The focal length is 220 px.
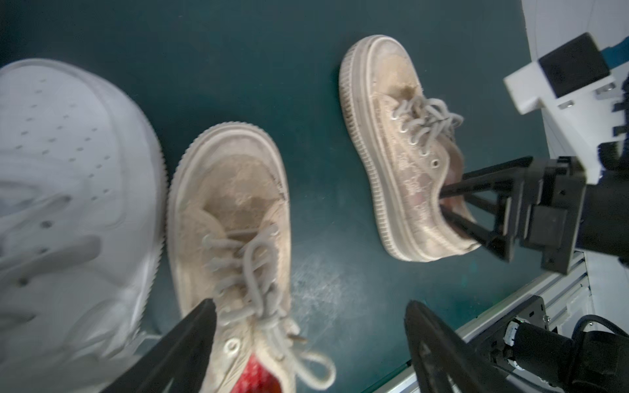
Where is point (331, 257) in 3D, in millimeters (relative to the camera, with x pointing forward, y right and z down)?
(242, 21, 67)

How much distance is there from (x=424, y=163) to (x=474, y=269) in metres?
0.222

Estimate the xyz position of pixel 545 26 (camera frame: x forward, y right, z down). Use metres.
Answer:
(0.450, 0.480, -0.319)

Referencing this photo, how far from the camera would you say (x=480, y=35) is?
0.382 metres

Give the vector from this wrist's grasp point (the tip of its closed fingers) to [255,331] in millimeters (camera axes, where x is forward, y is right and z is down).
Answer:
(37, -34, 28)

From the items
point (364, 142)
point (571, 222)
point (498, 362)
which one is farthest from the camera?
point (498, 362)

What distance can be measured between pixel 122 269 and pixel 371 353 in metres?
0.255

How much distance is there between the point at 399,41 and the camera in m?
0.302

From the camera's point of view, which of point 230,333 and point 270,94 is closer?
point 230,333

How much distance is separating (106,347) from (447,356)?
16.9cm

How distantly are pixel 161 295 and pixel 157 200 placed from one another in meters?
0.077

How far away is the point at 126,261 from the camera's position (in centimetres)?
13.2

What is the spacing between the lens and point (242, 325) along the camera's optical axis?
131 millimetres

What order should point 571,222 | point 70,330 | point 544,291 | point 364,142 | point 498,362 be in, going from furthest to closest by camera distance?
point 544,291 > point 498,362 > point 364,142 > point 571,222 > point 70,330

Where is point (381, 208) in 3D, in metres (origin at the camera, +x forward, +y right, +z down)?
(0.250, 0.079, 0.017)

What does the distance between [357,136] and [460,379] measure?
0.215m

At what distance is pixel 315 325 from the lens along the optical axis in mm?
230

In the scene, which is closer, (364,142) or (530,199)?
(530,199)

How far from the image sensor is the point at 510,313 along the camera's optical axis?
0.349m

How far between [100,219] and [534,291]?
0.594 meters

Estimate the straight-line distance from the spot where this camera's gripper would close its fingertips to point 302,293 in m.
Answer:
0.141

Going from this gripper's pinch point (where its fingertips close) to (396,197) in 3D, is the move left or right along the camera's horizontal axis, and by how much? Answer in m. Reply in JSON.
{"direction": "right", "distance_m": 0.088}

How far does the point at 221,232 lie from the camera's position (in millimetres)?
153

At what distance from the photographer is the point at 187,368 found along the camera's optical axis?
0.253 feet

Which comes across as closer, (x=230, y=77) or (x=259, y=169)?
(x=259, y=169)

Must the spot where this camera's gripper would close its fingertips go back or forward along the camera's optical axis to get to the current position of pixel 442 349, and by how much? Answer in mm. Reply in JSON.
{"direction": "back", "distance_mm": 27}

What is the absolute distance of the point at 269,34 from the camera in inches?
9.06
